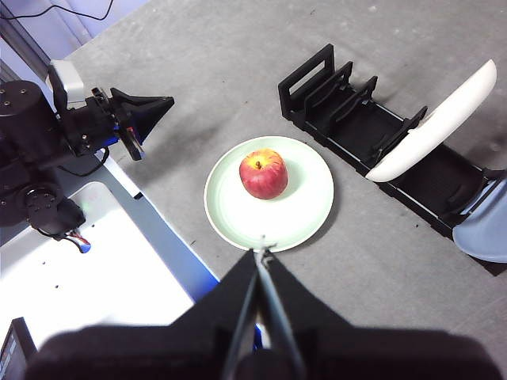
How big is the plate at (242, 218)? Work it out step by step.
Real size: about 19.9 cm
Edge pixels: (204, 193), (333, 193)
Size in the image = 333 - 204 = 129 px
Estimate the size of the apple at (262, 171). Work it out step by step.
Real size: about 7.4 cm
Edge pixels: (252, 152), (275, 196)
Size in the image = sqrt((275 - 252)^2 + (196 - 152)^2) = 50 px
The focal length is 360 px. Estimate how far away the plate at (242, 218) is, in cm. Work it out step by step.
Distance from the camera = focal length * real size / size in the image = 360 * 19.9 / 129 = 55.5 cm
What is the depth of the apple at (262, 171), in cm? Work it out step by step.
Distance from the camera = focal length * real size / size in the image = 360 * 7.4 / 50 = 53.3 cm
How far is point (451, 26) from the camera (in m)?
0.67
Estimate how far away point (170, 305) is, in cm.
51.1
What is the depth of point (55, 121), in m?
0.42
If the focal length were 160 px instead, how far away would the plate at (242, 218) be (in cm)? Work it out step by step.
Distance from the camera = focal length * real size / size in the image = 160 * 19.9 / 129 = 24.7 cm
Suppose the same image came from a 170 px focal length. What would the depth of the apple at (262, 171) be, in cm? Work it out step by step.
Distance from the camera = focal length * real size / size in the image = 170 * 7.4 / 50 = 25.2 cm
